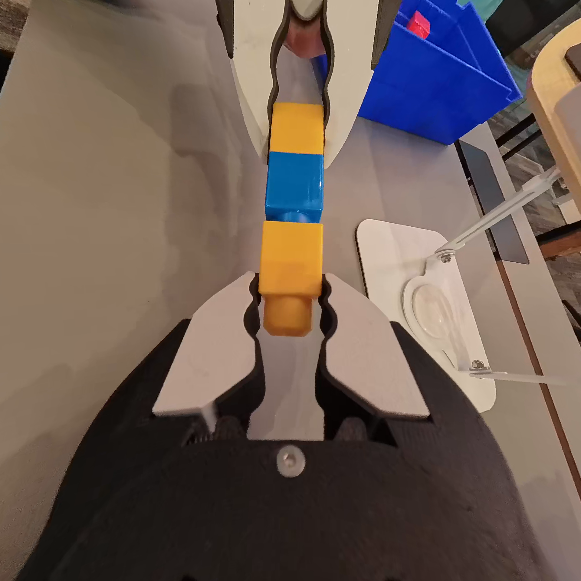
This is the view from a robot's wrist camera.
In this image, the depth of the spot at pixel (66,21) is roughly 21 cm.
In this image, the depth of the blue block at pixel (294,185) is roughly 13 cm.
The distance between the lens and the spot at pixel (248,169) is 24 cm.
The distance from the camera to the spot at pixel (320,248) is 13 cm.
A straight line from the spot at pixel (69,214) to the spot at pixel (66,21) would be 19 cm long.
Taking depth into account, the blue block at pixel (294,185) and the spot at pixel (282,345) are 12 cm apart.
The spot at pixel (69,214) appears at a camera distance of 17 cm.
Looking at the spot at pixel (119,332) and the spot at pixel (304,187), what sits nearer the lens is the spot at pixel (304,187).
